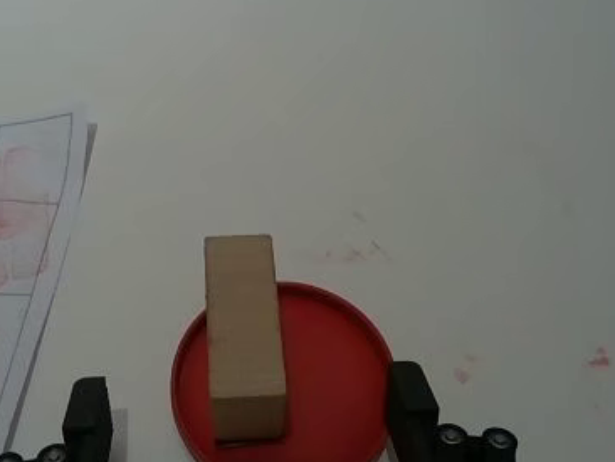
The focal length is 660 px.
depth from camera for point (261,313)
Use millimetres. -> 177
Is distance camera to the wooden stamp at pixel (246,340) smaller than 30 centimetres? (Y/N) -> Y.
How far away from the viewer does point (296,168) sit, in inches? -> 9.8
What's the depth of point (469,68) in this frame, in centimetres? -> 28.1
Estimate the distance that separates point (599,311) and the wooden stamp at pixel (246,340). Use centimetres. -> 12.1
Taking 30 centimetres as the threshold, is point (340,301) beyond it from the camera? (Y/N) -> N.
